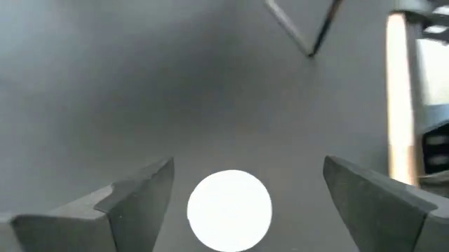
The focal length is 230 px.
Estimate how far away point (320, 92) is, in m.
0.24
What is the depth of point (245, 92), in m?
0.25
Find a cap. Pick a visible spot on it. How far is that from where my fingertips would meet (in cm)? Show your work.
Where the fingertips would meet: at (247, 167), depth ≈ 11.0 cm
Cap: at (229, 211), depth ≈ 12.8 cm
Ahead = object depth − fingertip depth = 12.8 − 11.0 = 1.8 cm
Right of the fingertips ≈ -0.8 cm
Down from the fingertips ≈ 2.8 cm
Straight-line distance = √(ahead² + right² + down²) = √(1.8² + (-0.8)² + 2.8²) = 3.4 cm
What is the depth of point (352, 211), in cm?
8.5
